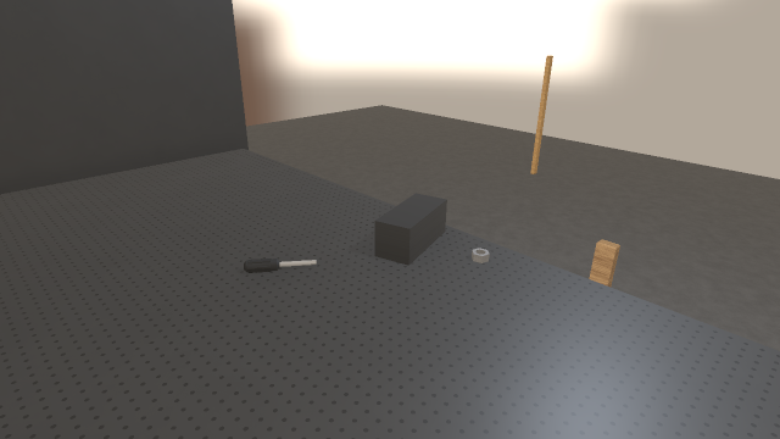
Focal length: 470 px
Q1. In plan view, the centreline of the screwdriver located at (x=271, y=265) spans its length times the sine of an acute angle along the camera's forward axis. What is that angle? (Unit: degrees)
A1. roughly 9 degrees

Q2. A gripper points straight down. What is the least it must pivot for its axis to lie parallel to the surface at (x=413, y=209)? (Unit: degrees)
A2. roughly 90 degrees

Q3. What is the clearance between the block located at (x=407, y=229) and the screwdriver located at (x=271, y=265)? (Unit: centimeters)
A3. roughly 7 centimeters

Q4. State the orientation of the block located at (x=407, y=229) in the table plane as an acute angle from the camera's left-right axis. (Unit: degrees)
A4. roughly 61 degrees

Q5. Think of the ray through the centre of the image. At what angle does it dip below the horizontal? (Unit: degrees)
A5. roughly 23 degrees

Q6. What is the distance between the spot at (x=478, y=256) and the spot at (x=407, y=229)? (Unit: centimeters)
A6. roughly 10 centimeters

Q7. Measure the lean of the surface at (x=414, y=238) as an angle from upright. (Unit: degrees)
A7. roughly 0 degrees

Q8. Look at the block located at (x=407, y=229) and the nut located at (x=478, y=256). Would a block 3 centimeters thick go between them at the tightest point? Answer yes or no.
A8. yes

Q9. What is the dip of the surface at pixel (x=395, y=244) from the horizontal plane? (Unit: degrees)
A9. roughly 90 degrees

